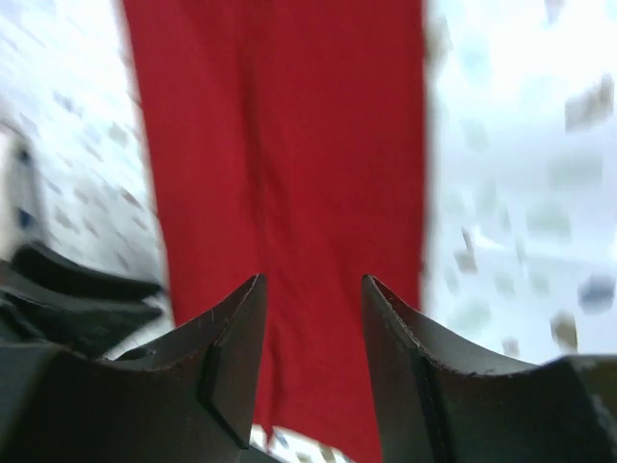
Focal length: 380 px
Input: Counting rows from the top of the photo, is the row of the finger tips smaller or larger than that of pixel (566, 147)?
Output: Larger.
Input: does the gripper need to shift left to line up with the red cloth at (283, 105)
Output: Yep.
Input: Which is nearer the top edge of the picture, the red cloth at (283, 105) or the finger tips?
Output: The red cloth at (283, 105).
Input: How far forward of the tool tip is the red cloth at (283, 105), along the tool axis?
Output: 134 millimeters.
